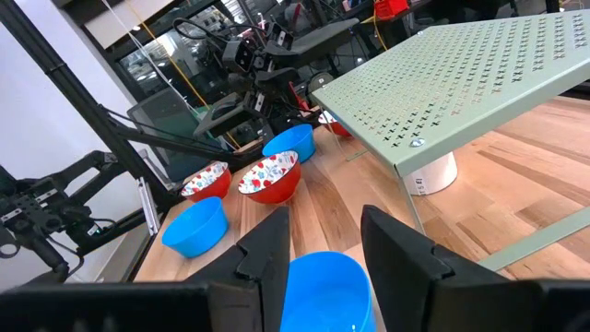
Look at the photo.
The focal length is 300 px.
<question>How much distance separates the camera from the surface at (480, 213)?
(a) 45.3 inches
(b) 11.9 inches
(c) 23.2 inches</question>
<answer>b</answer>
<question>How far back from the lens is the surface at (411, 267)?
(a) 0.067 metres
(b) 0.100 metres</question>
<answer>a</answer>
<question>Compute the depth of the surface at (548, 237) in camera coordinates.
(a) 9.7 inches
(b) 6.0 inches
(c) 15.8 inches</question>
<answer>a</answer>
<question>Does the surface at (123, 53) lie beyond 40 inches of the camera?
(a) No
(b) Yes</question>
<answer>b</answer>
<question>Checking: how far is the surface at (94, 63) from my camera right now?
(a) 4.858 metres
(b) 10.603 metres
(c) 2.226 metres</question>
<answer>c</answer>
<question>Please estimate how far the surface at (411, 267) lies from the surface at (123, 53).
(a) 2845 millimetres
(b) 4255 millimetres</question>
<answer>a</answer>
